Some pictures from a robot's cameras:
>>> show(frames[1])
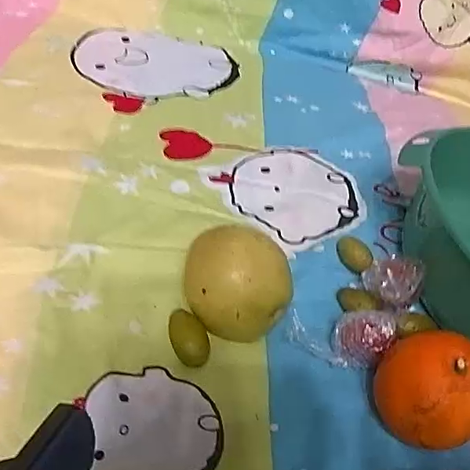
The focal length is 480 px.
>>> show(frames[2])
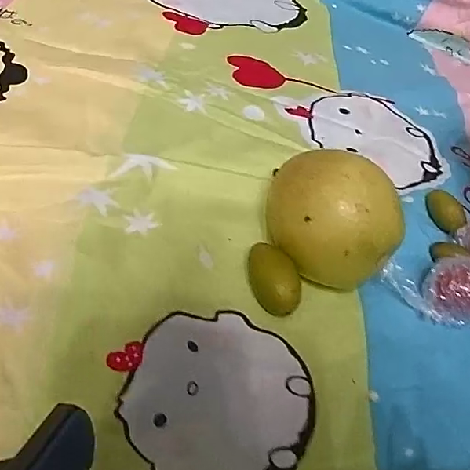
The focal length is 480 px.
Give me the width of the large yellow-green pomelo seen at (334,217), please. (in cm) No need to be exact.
6 centimetres.
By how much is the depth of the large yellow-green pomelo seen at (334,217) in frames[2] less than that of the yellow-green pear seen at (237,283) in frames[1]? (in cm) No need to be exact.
4 centimetres.
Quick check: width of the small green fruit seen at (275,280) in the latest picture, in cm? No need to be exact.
2 centimetres.
